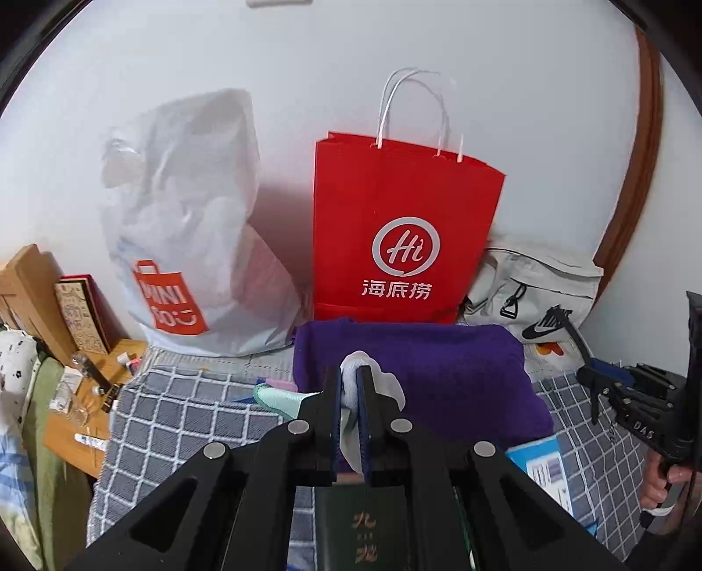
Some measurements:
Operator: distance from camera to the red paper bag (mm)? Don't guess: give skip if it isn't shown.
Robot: 305
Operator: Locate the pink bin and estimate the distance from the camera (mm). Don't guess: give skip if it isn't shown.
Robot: skip
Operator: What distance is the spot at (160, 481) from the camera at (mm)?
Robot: 208
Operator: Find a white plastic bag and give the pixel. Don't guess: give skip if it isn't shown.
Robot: (193, 229)
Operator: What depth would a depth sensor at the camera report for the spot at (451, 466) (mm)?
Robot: 65
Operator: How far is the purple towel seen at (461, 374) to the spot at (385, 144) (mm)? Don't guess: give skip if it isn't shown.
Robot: 355
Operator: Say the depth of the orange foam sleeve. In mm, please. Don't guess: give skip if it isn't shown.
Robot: skip
